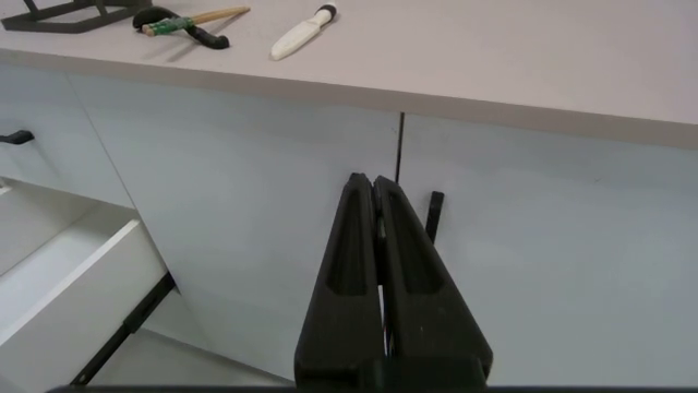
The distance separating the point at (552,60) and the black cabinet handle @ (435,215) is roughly 0.191 m.
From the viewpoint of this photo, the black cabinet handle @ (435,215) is 0.340 m away.
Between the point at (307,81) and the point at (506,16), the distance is 0.338 m.
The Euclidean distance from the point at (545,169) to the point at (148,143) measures 0.439 m.
